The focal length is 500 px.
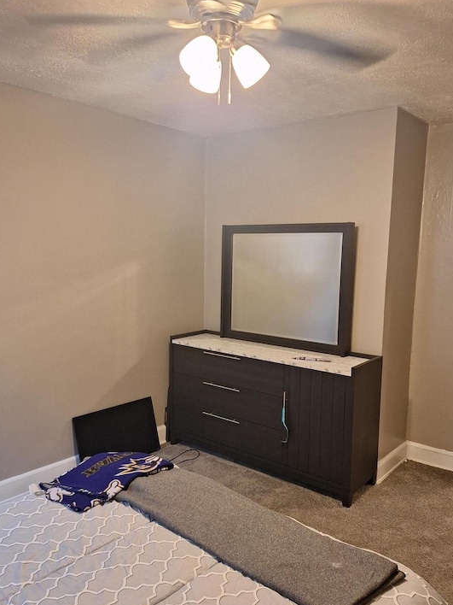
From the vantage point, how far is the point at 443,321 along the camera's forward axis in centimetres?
351

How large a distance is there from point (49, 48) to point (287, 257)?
6.40 feet

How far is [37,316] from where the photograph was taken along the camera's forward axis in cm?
297

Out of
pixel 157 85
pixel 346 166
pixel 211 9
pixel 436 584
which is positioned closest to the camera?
pixel 211 9

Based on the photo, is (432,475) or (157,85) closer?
(157,85)

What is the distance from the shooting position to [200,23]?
185cm

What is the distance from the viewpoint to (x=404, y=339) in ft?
11.6

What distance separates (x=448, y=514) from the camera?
9.57 ft

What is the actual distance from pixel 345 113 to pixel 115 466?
2.51 metres

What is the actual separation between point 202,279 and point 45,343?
58.4 inches

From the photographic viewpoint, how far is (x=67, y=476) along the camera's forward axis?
230 cm

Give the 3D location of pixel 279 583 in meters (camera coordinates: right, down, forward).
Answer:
(0.17, 0.89, 1.57)

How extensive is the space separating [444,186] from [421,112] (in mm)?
555

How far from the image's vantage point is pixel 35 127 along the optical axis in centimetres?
289

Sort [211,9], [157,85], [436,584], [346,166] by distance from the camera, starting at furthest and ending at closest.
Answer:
[346,166] → [157,85] → [436,584] → [211,9]

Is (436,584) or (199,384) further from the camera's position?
(199,384)

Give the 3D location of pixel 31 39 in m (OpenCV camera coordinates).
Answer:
(-0.82, -1.11, 2.13)

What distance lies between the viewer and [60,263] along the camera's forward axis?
121 inches

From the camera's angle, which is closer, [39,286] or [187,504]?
[187,504]

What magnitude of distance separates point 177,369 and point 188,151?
5.48 ft

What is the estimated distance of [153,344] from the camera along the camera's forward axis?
3.74m

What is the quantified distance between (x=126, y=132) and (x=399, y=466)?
3.00m

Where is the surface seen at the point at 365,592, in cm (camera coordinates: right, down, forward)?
(42, 88, 151)
